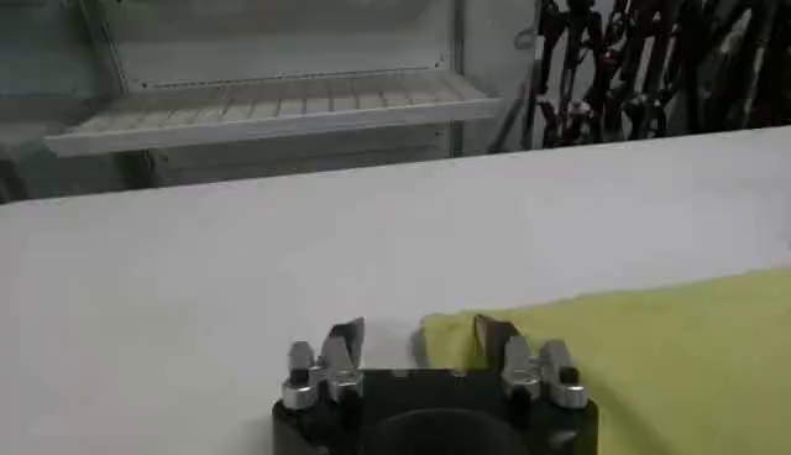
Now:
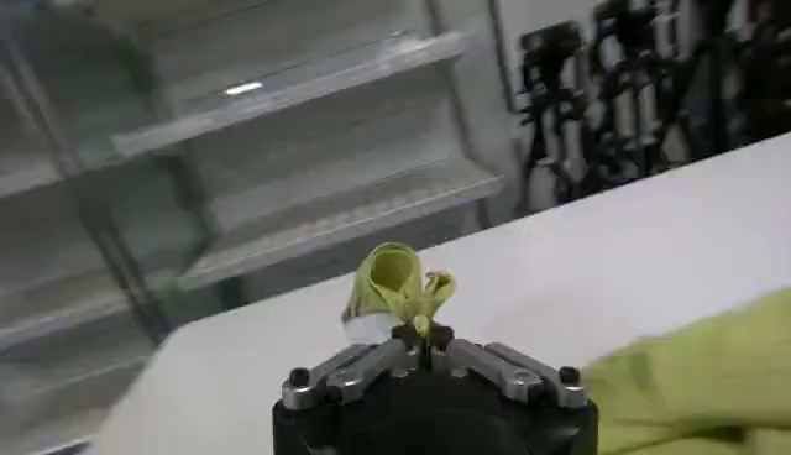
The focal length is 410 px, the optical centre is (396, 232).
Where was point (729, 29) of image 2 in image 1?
out of view
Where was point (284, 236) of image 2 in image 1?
[215, 113]
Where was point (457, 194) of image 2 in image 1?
[443, 109]
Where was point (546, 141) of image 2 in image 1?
[551, 73]
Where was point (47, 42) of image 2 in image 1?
out of view
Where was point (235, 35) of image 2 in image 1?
out of view
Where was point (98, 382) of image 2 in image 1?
out of view
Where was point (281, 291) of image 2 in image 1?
[202, 182]
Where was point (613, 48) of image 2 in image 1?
out of view
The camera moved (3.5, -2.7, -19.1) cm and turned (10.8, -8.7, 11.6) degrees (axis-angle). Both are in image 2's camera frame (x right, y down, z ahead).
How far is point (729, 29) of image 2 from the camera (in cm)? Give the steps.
In image 1: out of view, so can't triangulate
Depth: about 119.7 cm
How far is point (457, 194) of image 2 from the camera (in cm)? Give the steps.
In image 1: (443, 109)
Lens distortion: small
Corrected for the turn = (443, 109) rotated by (-10.8, 8.7, -11.6) degrees = (486, 174)
Parallax in x = 486 - 457 = 29 px
Pixels from centre = 486 - 396 = 90 px
Depth = (focal length * move right - pixels from centre * move ahead) / parallax = (410 * 3.5 - 90 * (-19.1)) / 29 = (1435 - (-1719)) / 29 = 3154 / 29 = 108.8 cm
